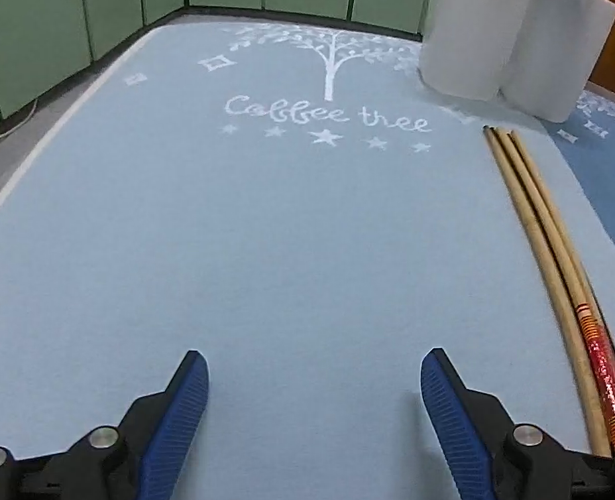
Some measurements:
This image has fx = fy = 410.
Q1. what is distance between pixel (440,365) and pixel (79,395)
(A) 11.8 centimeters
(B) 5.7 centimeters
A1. (A) 11.8 centimeters

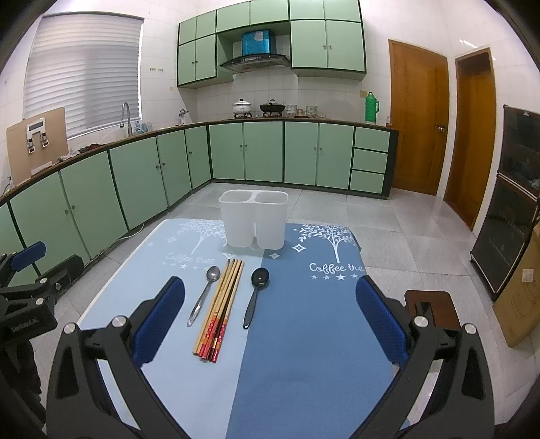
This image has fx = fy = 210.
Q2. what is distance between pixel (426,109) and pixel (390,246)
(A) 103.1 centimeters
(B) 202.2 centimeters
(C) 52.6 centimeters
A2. (B) 202.2 centimeters

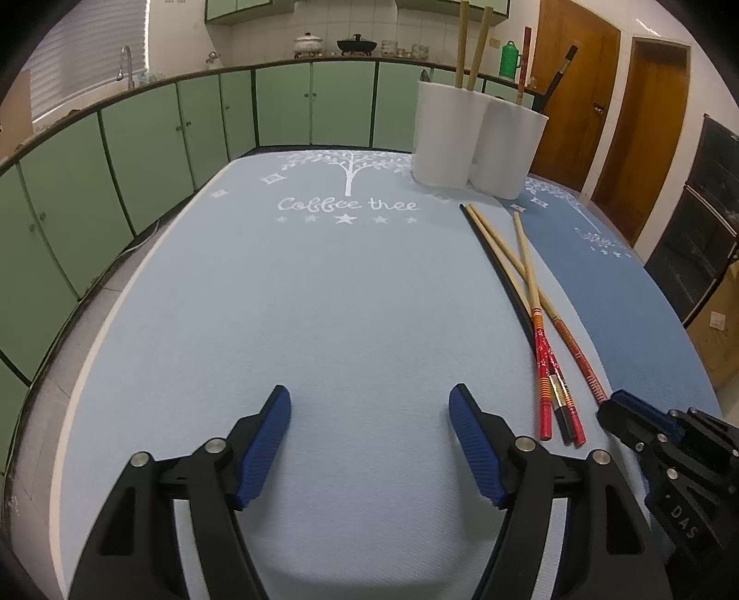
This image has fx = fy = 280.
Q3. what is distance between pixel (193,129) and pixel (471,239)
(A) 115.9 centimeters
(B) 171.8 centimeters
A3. (B) 171.8 centimeters

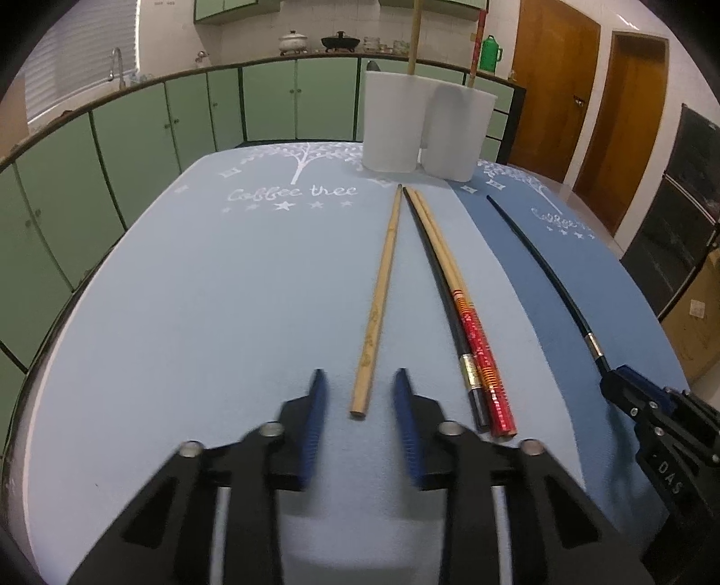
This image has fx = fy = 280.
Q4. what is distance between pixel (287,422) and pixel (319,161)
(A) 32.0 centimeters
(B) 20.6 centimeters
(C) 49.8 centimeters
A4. (A) 32.0 centimeters

